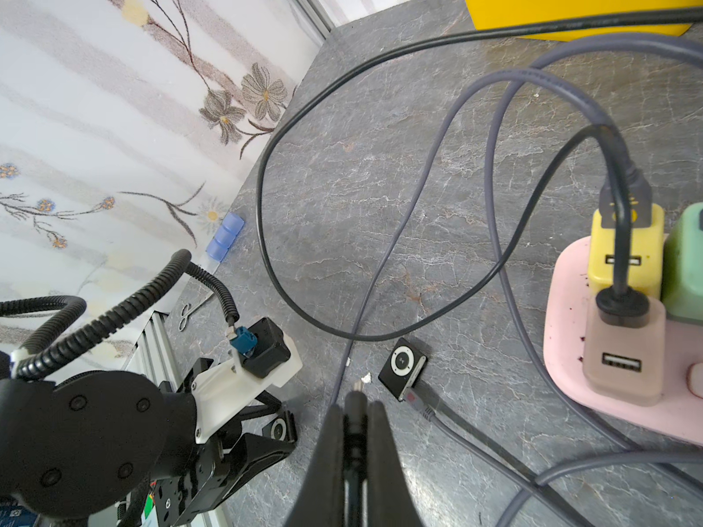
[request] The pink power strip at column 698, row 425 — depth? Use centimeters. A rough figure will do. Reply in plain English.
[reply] The distance from the camera to the pink power strip at column 698, row 425 is 14 centimeters.
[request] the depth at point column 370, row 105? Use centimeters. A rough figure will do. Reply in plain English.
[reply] Point column 370, row 105 sits 45 centimeters from the camera.
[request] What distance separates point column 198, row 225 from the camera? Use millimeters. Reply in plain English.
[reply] Seen from the camera, point column 198, row 225 lies at a depth of 671 millimeters.
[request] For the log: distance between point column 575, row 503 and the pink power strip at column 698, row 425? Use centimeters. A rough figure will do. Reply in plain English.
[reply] Taking depth into account, point column 575, row 503 and the pink power strip at column 698, row 425 are 8 centimeters apart.
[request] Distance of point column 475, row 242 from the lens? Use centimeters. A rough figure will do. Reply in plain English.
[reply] In camera coordinates, point column 475, row 242 has a depth of 27 centimeters.
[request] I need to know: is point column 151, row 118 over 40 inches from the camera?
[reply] no
